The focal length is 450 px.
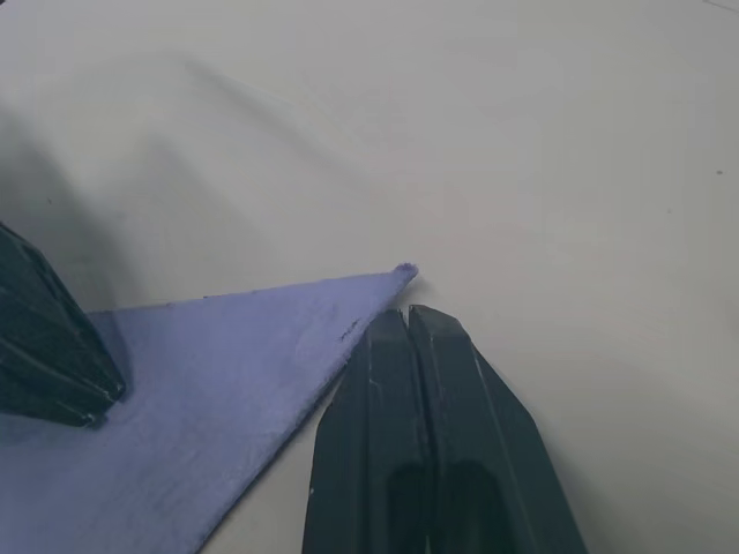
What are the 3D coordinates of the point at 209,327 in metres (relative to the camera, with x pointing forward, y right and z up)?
(0.105, -0.037, -0.012)

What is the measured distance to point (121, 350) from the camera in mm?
100

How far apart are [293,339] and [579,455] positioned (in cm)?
6.0

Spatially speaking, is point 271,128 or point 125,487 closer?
point 125,487

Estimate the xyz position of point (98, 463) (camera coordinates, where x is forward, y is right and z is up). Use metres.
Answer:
(0.091, -0.055, -0.038)

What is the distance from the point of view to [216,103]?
0.162 m

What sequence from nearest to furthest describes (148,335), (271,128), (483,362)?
(483,362), (148,335), (271,128)

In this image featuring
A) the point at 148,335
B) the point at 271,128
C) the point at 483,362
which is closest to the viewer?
the point at 483,362

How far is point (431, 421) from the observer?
6.4 cm

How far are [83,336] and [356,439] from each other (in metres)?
0.063

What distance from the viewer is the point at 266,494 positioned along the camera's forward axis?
82 mm

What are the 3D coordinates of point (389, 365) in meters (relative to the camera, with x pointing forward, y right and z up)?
(0.071, 0.003, -0.014)

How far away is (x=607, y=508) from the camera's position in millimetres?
77

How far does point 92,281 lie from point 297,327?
60 millimetres

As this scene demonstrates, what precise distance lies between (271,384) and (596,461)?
0.209ft

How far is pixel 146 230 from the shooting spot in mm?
128

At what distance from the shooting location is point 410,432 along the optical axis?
62 mm

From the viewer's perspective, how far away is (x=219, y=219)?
0.126 metres

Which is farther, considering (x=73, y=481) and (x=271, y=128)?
(x=271, y=128)

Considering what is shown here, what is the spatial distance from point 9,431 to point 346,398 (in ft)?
0.250

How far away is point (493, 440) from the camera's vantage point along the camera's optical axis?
61mm

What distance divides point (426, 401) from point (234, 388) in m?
0.049

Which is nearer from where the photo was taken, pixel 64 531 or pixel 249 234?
pixel 64 531
